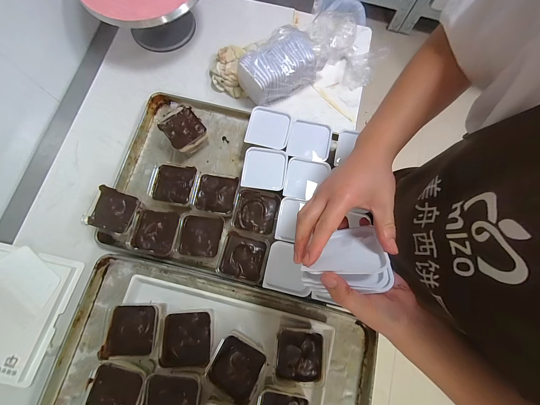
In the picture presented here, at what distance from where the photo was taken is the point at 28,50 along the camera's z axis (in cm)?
58.1

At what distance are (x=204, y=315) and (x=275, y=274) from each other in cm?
15.0

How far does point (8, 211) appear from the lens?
57.7cm

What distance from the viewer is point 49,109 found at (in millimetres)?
631

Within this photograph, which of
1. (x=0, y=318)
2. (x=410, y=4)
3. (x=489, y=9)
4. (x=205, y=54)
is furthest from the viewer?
(x=410, y=4)

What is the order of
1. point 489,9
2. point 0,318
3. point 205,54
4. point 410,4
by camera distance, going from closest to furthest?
1. point 489,9
2. point 0,318
3. point 205,54
4. point 410,4

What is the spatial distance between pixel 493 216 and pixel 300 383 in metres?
0.39

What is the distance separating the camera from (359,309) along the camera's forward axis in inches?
10.13

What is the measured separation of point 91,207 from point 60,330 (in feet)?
0.86

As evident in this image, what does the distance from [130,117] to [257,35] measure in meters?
0.44

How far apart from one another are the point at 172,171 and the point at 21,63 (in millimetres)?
471

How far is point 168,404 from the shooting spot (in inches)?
15.52

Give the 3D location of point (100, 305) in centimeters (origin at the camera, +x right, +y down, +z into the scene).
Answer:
(-35.5, 21.6, 50.0)

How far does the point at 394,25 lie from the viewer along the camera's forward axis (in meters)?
1.74

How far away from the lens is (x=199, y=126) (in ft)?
1.83

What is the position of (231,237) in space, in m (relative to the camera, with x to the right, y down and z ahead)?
(-0.081, 0.074, 0.496)

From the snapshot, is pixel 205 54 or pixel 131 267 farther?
pixel 205 54

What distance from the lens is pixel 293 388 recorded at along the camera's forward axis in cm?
40.8

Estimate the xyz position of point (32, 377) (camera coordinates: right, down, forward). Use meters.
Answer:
(-0.468, 0.345, 0.471)

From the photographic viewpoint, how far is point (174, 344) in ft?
1.37

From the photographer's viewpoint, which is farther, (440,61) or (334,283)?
(440,61)

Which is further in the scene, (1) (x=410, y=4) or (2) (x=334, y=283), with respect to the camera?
(1) (x=410, y=4)

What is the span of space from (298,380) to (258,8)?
0.96m
